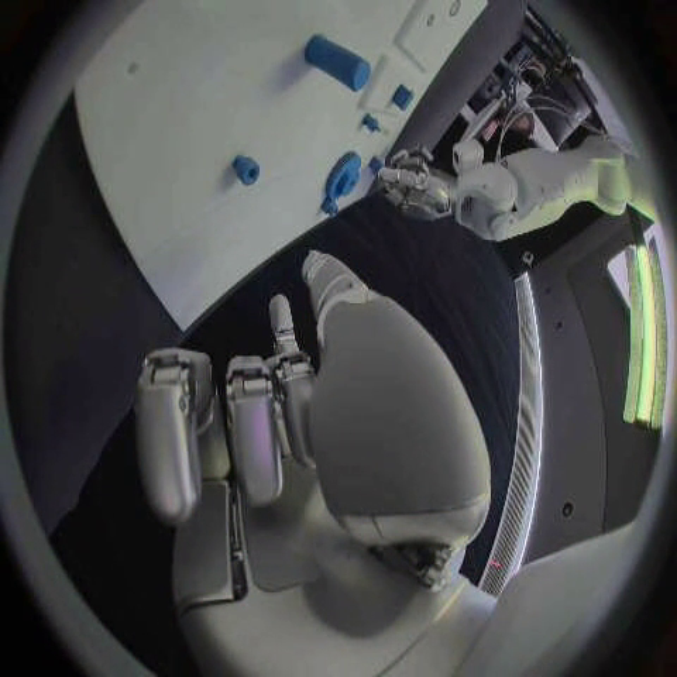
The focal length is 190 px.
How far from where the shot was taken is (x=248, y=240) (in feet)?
0.581

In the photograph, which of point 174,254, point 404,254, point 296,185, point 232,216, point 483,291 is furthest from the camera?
point 483,291

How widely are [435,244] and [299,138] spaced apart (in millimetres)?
1257

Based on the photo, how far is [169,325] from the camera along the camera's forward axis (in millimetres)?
156

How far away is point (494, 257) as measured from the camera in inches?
59.36

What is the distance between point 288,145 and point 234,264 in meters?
0.114

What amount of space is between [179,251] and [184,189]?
1.76 inches

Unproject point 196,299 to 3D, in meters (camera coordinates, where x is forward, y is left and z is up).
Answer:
(0.165, 0.140, 0.032)

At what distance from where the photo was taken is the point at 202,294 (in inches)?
6.60

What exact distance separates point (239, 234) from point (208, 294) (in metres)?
0.064

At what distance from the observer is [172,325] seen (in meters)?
0.161

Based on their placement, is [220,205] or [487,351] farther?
[487,351]

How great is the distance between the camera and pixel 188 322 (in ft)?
0.571

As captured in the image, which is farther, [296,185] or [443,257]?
[443,257]

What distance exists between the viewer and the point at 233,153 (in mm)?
85

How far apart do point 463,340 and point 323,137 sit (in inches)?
46.50

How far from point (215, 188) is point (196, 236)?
3.4 cm

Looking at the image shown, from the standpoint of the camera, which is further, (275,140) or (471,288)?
(471,288)

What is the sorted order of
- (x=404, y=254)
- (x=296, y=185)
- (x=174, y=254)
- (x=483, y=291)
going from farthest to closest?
1. (x=483, y=291)
2. (x=404, y=254)
3. (x=296, y=185)
4. (x=174, y=254)

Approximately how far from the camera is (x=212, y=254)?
14.2 centimetres

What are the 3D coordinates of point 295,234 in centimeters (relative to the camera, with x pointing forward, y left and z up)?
(26.0, 5.5, 12.1)

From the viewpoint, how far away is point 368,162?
26.1cm

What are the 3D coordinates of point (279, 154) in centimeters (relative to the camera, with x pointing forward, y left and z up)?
(11.9, 4.2, 11.5)
